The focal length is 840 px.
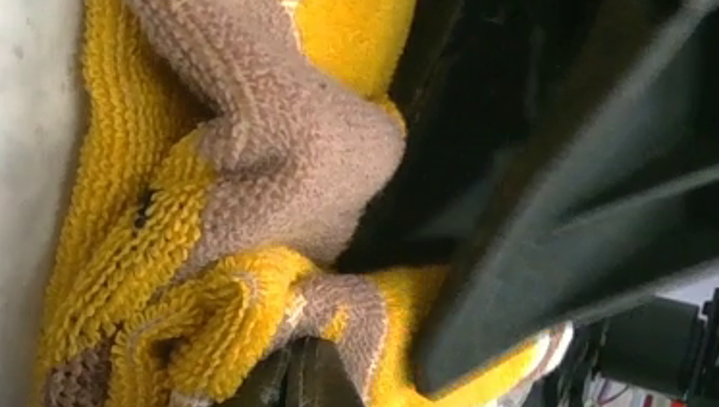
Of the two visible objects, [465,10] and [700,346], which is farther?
[700,346]

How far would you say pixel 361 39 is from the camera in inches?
5.94

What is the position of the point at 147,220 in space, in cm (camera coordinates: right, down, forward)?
(-2.9, 0.2, 11.5)

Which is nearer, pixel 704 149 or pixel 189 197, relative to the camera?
pixel 189 197

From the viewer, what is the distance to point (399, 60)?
0.526 feet

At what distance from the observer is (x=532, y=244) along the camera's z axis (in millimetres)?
152

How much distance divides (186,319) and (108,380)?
0.014 metres

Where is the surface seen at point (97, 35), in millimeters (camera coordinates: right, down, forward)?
(-35, -22, 112)

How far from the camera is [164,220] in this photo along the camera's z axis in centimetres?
11.5

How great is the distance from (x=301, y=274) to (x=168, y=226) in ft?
0.087

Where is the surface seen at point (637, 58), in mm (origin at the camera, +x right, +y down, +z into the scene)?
(45, -24, 140)

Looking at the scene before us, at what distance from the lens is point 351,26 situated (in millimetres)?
148

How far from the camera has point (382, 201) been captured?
154 millimetres

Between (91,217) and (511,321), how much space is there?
8.1cm

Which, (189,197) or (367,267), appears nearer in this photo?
(189,197)

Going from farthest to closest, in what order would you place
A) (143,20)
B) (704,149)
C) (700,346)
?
(700,346) → (704,149) → (143,20)

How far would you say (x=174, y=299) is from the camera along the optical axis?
4.54 inches

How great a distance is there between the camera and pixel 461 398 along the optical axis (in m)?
0.174

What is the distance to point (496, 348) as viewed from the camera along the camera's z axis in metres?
0.159

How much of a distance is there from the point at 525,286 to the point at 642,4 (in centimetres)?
5.3

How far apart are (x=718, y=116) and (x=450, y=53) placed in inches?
2.07

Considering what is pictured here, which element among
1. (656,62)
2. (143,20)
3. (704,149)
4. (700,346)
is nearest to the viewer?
(143,20)
